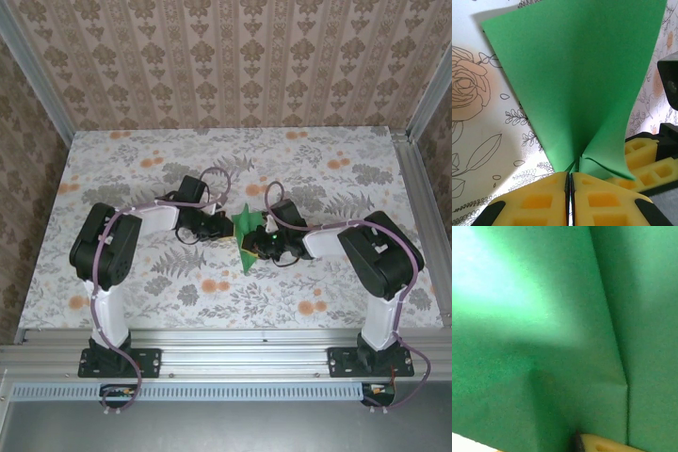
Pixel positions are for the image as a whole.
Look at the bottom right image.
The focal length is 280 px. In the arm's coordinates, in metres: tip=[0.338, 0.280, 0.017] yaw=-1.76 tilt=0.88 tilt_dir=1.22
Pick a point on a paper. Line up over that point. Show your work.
Paper: pixel (545, 280)
Going straight down, the gripper lands at: (582, 437)
Offset right in the image: about 0.011 m (measured in the arm's xy plane; from this camera angle, the point appears left of the landing spot)
Offset up in the image: about 0.057 m
Image right, in the arm's axes = (cos(yaw), sin(yaw)) = (cos(-1.76), sin(-1.76)) = (-0.188, -0.982)
Image up, in the arm's axes = (-sin(yaw), cos(yaw)) = (0.982, -0.188)
Move = offset right * image right + offset up * image up = 0.011 * (-0.188, -0.982) + 0.057 * (0.982, -0.188) = (0.054, -0.022) m
Goal = tip + move = (0.338, 0.280) + (0.054, -0.022) = (0.392, 0.258) m
Length of the move = sqrt(0.054^2 + (-0.022)^2) = 0.058 m
Lined up already (within 0.02 m)? 0.058 >= 0.02, so no
